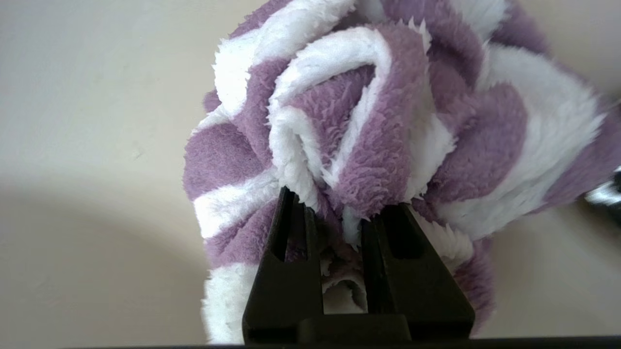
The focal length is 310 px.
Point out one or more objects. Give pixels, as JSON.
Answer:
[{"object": "towel", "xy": [368, 121]}, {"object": "basin floor", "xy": [88, 146]}]

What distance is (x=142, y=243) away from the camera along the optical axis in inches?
6.40
